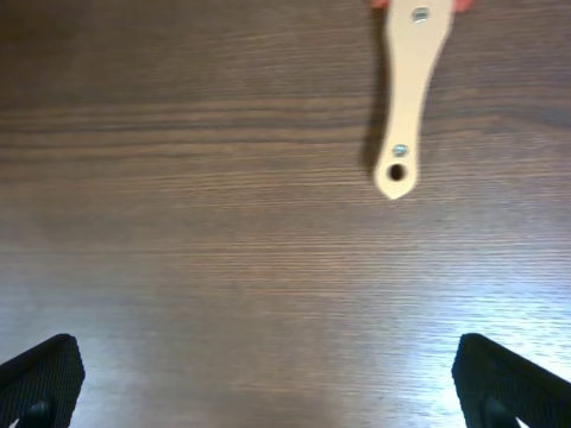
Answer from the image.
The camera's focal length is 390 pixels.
Work out how far the surface at <350, 73> is from the camera's viewpoint.
0.245 meters
What's the range from the camera to the surface at <403, 296>?
0.266 meters
In this picture, how far from the camera is the surface at <457, 197>?
0.252 meters
Find which of the surface at <501, 49> and the surface at <162, 289> lies farther from the camera.
The surface at <162, 289>
what is distance of the surface at <102, 146> to the camera
0.266 meters
Distance between the surface at <102, 146> and the surface at <162, 289> please
0.112 meters
